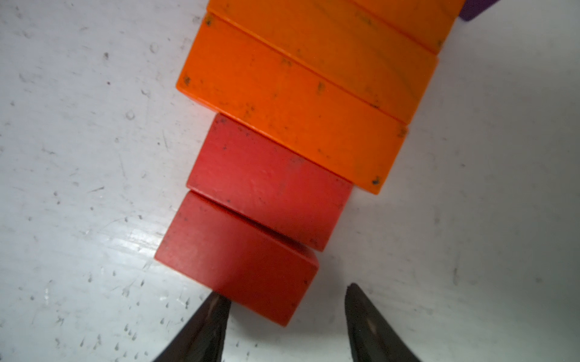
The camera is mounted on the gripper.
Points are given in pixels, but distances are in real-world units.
Measure the straight-line distance from the spot at x=100, y=293 to the spot at x=84, y=262.
Answer: 15 millimetres.
the depth at the spot at x=318, y=126?
Answer: 81 millimetres.
whats closer to the camera the spot at x=407, y=103 or the spot at x=451, y=214
Answer: The spot at x=407, y=103.
Depth reading at the spot at x=98, y=52?
Answer: 86 millimetres.
Give me the range from the camera to the spot at x=84, y=262.
Answer: 92 millimetres.
